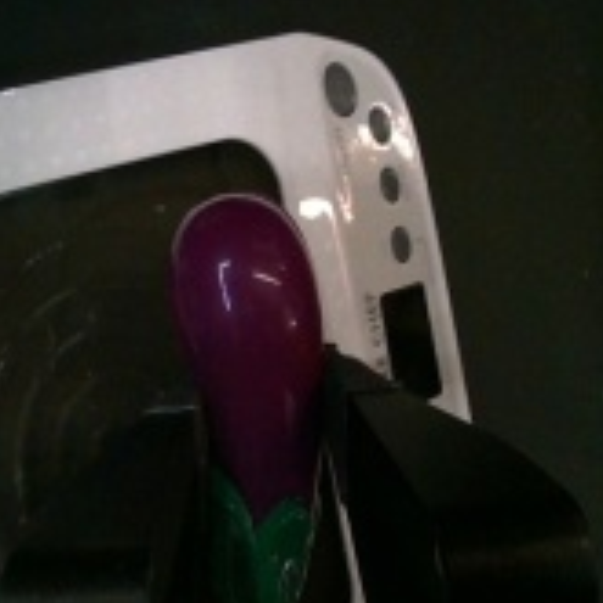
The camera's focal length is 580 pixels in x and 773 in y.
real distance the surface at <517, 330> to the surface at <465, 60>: 8.4 centimeters.
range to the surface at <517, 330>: 23.8 centimeters.
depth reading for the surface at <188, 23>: 19.8 centimeters.
